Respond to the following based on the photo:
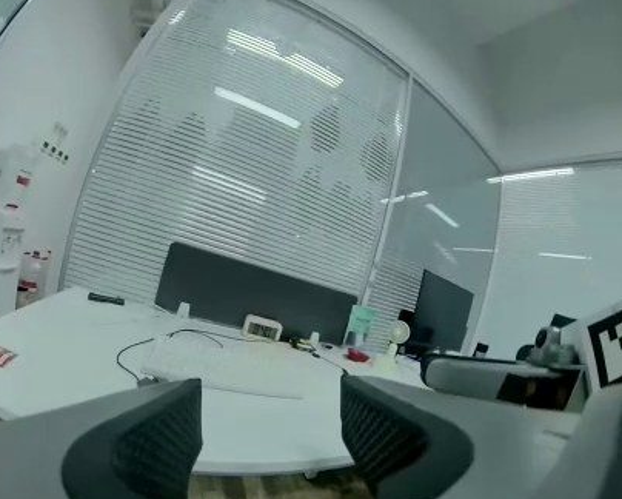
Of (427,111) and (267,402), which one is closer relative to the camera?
(267,402)

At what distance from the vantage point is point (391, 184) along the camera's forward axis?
117.7 cm

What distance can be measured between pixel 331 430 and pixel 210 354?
1.083ft

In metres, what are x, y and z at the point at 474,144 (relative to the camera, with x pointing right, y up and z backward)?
(1.330, 0.859, -1.641)

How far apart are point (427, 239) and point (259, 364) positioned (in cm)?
117.4

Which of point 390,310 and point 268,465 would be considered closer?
point 268,465

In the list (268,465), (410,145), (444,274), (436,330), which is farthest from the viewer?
(444,274)

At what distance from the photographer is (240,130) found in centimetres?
85.1

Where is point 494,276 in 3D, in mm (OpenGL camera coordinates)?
(1546, -197, -1709)

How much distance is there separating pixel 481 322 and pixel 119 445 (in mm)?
2263

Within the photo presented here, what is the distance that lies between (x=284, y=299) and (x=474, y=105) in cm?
224.4

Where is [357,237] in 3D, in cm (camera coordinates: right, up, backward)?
(22.2, 5.6, -110.1)

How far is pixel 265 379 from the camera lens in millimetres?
494

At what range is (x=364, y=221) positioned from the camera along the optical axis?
44.04 inches

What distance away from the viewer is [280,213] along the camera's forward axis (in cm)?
92.7

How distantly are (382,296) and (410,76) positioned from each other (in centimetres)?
136.3

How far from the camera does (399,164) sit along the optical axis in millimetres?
1181

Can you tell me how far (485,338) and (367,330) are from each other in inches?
52.23

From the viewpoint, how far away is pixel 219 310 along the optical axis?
76.1cm

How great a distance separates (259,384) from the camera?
18.04 inches

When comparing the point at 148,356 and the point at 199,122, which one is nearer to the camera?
the point at 148,356

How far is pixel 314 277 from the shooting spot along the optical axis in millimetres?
996

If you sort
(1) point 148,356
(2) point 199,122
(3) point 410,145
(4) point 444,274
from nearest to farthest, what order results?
1. (1) point 148,356
2. (2) point 199,122
3. (3) point 410,145
4. (4) point 444,274
